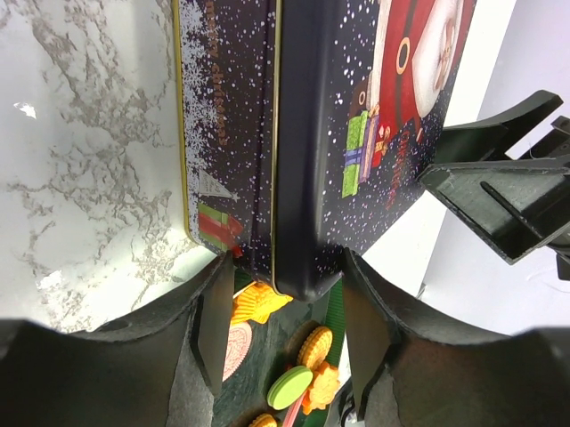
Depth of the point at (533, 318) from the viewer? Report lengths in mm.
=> About 712 millimetres from the camera.
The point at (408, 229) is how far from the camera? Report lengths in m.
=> Depth: 0.514 metres.
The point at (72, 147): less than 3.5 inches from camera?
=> No.
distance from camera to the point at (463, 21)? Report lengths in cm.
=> Roughly 18.4 centimetres from the viewpoint.
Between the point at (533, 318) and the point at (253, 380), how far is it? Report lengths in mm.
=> 695 millimetres
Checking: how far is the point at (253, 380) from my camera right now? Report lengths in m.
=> Maybe 0.267 metres.
